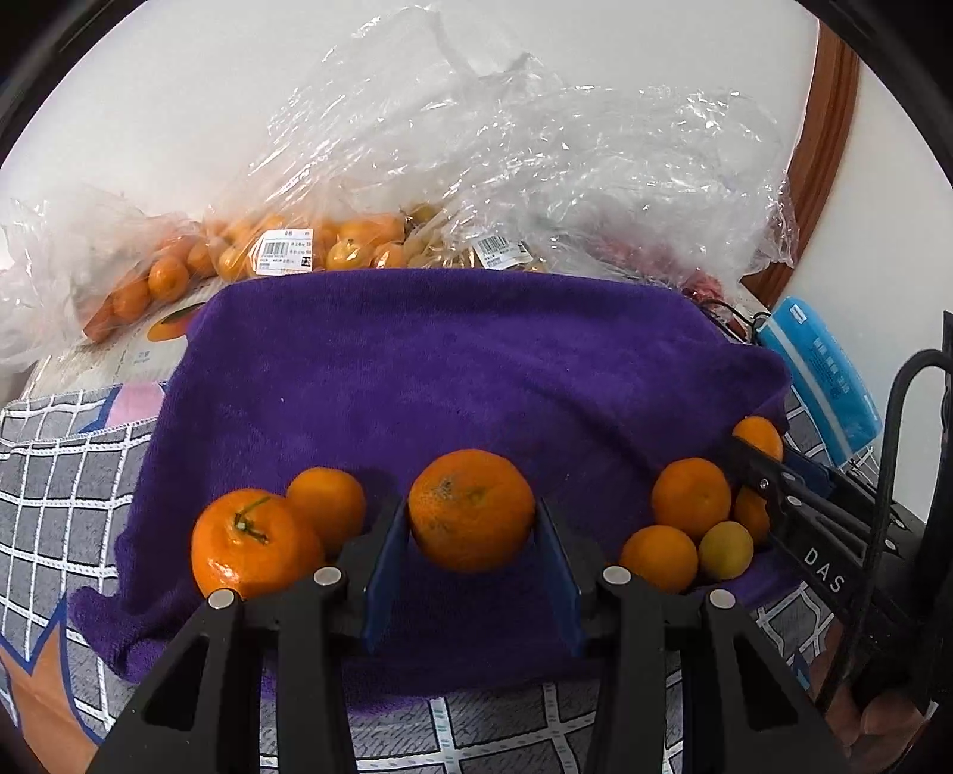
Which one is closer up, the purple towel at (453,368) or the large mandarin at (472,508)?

large mandarin

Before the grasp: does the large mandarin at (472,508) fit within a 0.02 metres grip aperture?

No.

